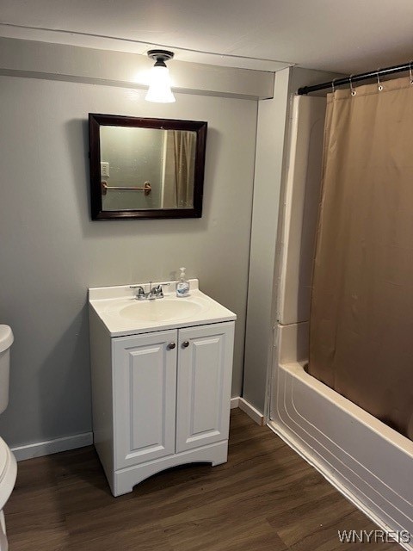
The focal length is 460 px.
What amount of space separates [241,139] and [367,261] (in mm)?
974

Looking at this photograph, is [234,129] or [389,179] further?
[234,129]

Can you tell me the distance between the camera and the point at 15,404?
2.32 meters

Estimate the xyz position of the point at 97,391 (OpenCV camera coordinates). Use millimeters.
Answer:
(-552, 587, 2336)

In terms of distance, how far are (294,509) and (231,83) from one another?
6.76 ft

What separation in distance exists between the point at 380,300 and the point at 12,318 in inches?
67.9

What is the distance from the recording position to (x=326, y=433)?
2.32 metres

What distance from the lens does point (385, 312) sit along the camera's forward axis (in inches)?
80.0

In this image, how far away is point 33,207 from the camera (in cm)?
215

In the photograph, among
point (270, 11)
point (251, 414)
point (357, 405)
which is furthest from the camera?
point (251, 414)

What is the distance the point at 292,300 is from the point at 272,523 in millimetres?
1125

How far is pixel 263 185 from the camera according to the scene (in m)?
2.54

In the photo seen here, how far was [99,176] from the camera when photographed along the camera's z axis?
2205 mm

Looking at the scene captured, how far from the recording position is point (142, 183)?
2.31 m

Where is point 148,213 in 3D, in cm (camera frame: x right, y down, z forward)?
(-30, -32, 236)

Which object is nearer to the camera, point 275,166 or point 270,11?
point 270,11

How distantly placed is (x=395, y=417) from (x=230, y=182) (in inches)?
57.1

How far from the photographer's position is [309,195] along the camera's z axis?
8.11 ft

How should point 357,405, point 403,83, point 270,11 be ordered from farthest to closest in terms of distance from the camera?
point 357,405 > point 403,83 > point 270,11

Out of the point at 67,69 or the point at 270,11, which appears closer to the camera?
the point at 270,11

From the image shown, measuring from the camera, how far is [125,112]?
2225mm

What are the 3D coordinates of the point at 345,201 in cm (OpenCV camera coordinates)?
(66, -35, 218)

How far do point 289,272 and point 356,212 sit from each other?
55 centimetres
